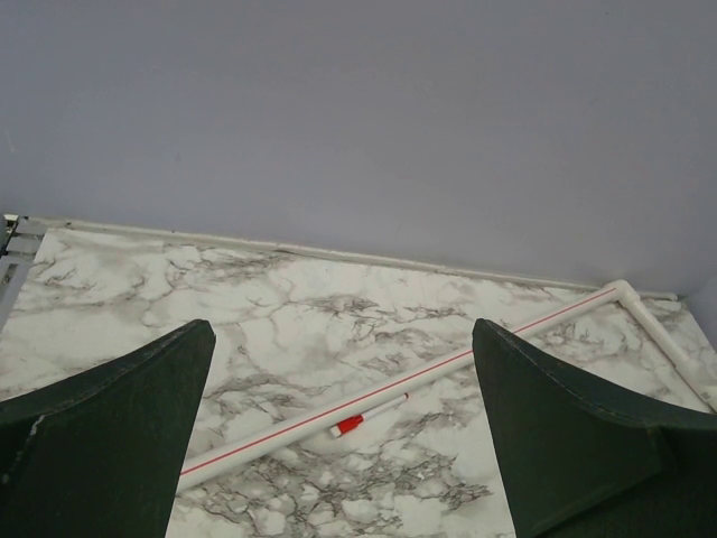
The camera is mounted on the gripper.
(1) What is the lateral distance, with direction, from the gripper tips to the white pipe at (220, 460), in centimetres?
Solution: left 13.4 cm
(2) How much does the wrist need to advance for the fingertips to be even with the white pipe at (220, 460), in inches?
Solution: 2.2 in
